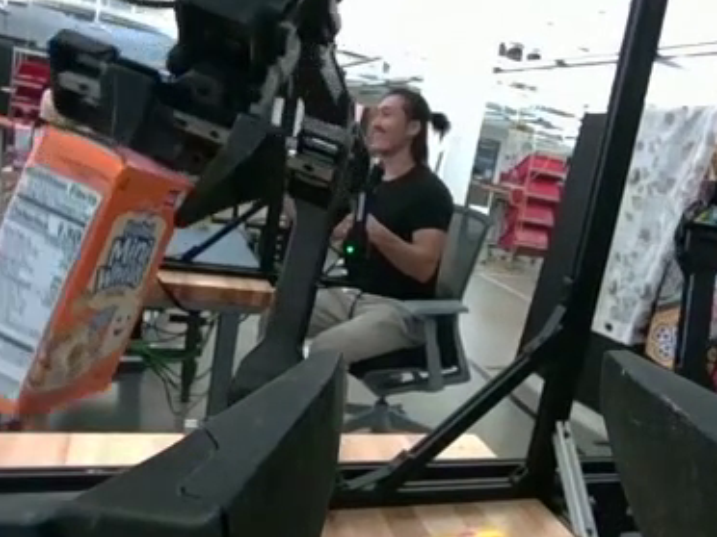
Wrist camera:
Q1. Please tell me whether the surface at (301, 399) or the surface at (31, 6) is farther from the camera.
A1. the surface at (31, 6)

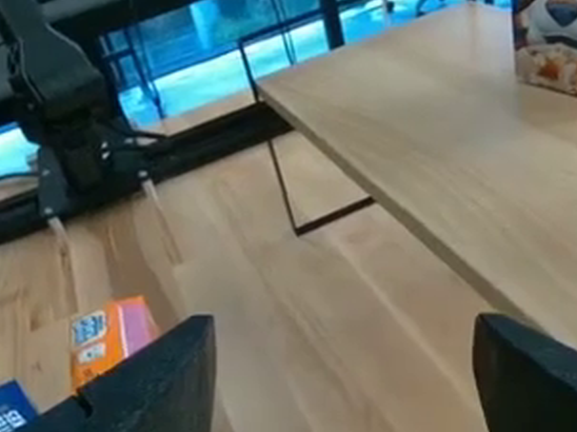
Q2. Please tell me whether the surface at (54, 217) or the surface at (541, 349) is farther from the camera.
A2. the surface at (54, 217)

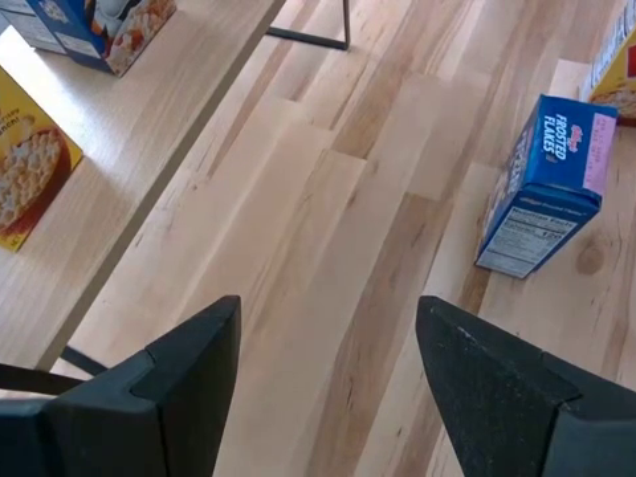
Q3. Please tell me whether the surface at (313, 56) or the surface at (49, 326) is farther from the camera.
A3. the surface at (313, 56)

